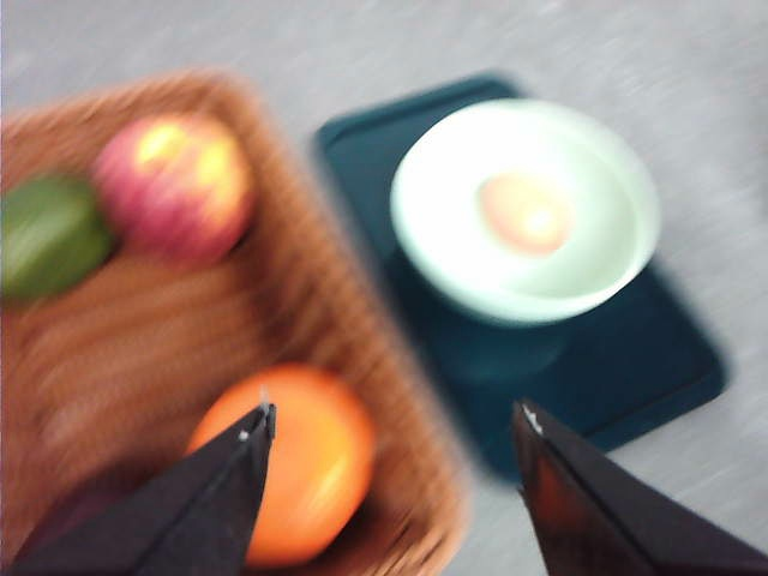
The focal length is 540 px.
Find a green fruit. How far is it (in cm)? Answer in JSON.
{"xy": [57, 237], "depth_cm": 27.1}
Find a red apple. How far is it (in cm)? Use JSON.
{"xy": [172, 177], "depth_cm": 26.3}
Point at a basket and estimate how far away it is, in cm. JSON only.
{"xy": [115, 365], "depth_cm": 28.9}
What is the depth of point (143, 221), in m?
0.273
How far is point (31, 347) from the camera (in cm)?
28.5
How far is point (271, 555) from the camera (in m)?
0.220
